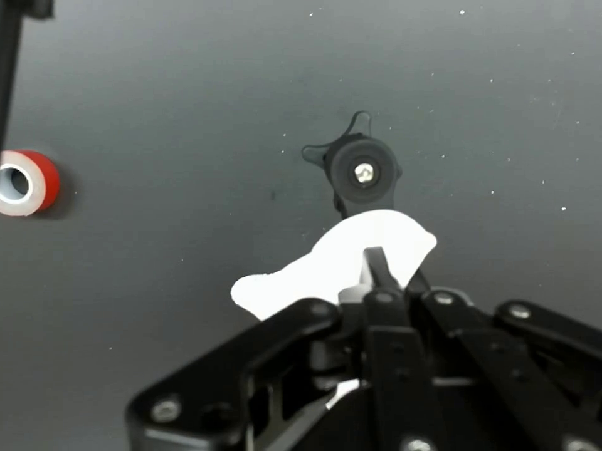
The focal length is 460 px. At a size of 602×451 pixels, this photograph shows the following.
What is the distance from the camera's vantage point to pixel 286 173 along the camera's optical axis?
39.5 centimetres

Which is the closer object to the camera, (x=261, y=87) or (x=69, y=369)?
(x=261, y=87)

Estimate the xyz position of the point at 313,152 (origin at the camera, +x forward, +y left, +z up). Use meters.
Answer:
(0.391, -0.011, 0.062)

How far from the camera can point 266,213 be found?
1.322 feet

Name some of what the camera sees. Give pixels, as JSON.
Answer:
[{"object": "stand", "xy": [368, 148]}]

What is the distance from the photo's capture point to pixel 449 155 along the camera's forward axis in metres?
0.397

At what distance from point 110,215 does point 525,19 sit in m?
0.382

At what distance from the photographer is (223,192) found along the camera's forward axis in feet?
1.302

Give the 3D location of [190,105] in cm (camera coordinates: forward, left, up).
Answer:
(37.9, 9.0, 9.9)

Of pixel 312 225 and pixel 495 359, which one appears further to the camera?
pixel 312 225

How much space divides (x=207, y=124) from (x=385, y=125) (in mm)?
149

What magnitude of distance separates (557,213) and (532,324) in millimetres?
347

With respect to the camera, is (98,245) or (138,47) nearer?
(138,47)

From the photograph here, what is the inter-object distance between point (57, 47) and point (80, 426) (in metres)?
0.344

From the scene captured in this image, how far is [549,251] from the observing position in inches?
16.59

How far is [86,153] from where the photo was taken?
38.4 centimetres

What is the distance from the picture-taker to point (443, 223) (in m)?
0.411

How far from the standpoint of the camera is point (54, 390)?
435mm
